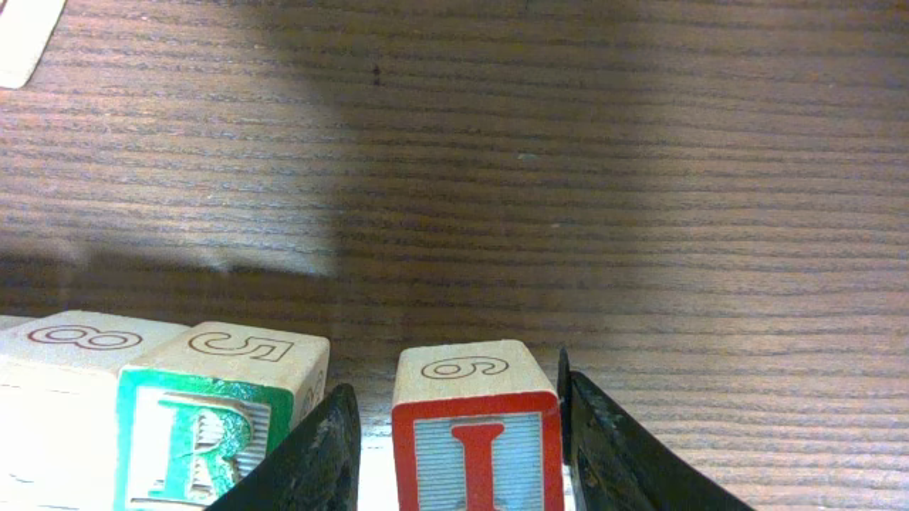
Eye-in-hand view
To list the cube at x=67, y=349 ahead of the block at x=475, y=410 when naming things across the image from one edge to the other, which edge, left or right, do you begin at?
left
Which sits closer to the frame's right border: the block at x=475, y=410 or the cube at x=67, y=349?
the block
